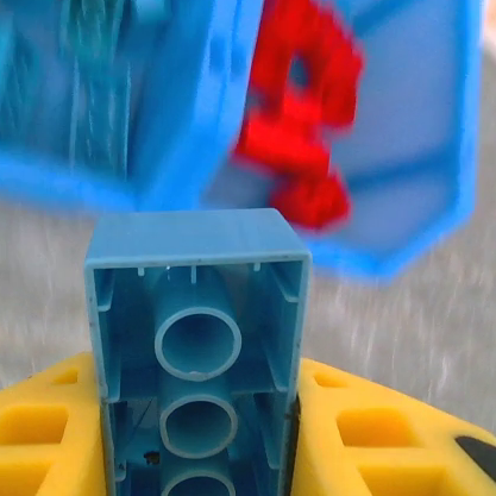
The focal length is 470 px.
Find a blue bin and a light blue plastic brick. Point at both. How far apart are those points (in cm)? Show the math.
Blue bin: pixel (189, 61), depth ~ 21.8 cm
Light blue plastic brick: pixel (196, 294), depth ~ 7.2 cm
Gap in the image plane ~ 8.3 cm
Depth gap = 21.8 - 7.2 = 14.6 cm
Total distance = sqrt(gap in the image plane**2 + depth gap**2) = sqrt(8.3**2 + 14.6**2) = 16.8 cm
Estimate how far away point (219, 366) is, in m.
0.071
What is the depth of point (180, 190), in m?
0.222
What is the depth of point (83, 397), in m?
0.073
